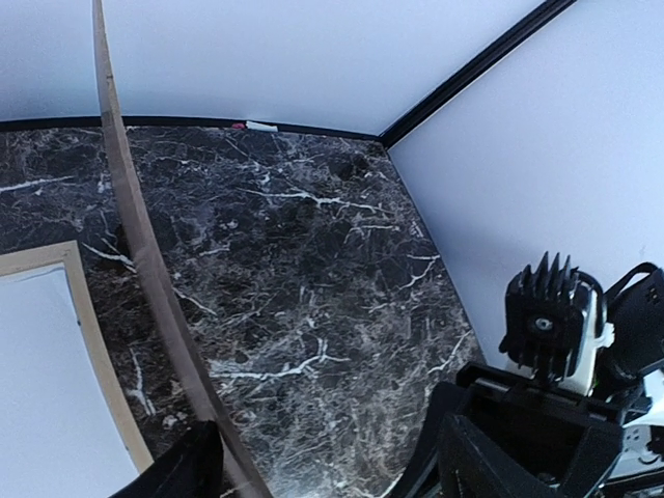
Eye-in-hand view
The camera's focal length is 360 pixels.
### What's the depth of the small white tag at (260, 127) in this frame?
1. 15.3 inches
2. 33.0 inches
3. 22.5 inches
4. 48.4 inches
3

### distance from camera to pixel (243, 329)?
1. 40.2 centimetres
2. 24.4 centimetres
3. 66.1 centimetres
1

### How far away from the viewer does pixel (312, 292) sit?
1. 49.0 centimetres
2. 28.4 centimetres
1

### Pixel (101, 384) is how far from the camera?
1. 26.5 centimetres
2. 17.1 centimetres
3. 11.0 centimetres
1

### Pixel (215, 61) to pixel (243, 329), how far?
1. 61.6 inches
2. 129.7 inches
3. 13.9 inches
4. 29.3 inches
3

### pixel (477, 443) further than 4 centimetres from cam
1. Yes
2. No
1

